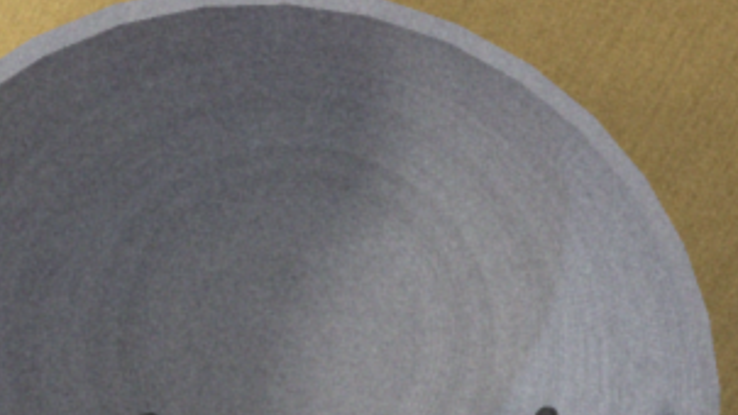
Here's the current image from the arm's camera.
how far away is the bowl at pixel (279,330) from the camera in this shot
Measure in inches. Roughly is fine. Tell me briefly.
Answer:
Roughly 8 inches.
Compute the depth of pixel (328,98) in camera coordinates. Measure in inches. Roughly is fine. Answer in a sentence.
Answer:
Pixel (328,98) sits about 7 inches away.
How far is pixel (116,255) from where the picture was taken? Measure in inches. Roughly is fine. Answer in a sentence.
Answer:
I'd say 8 inches.
does pixel (379,342) sit further than 3 inches away from the lens
True or false?
Answer:
true
Please tell me the depth of pixel (191,135) as seen from the camera. Measure in inches. Roughly is fine. Answer in a sentence.
Answer:
That's 7 inches.
Which one is farther, camera-wise: pixel (612,321) or pixel (445,316)? Tell me briefly.
Answer:
Pixel (445,316), by depth.
Need depth of pixel (64,289) from the camera. Measure in inches. Roughly is fine. Answer in a sentence.
Answer:
It's about 7 inches away.
